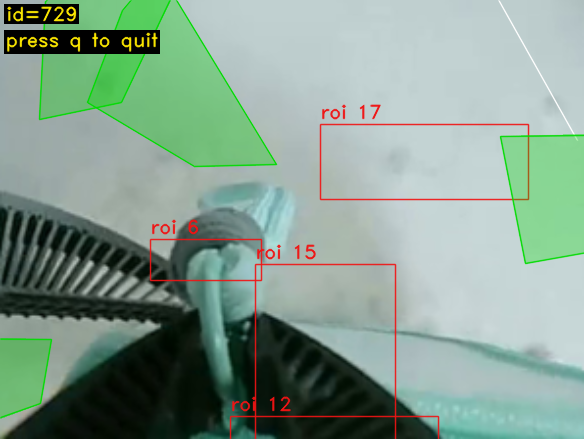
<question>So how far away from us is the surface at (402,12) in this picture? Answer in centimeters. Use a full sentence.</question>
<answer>Seen from the camera, the surface at (402,12) lies at a depth of 41 cm.</answer>
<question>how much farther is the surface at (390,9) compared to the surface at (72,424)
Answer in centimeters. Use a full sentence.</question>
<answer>Seen from the camera, the surface at (390,9) lies further off than the surface at (72,424) by about 31 cm.</answer>
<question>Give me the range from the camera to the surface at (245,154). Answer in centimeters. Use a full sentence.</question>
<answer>The surface at (245,154) lies at roughly 37 cm from the camera.</answer>
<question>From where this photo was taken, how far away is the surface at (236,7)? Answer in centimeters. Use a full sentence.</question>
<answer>The camera is separated from the surface at (236,7) by 39 cm.</answer>
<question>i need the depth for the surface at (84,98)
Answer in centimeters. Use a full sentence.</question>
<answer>The surface at (84,98) is at a depth of 36 cm.</answer>
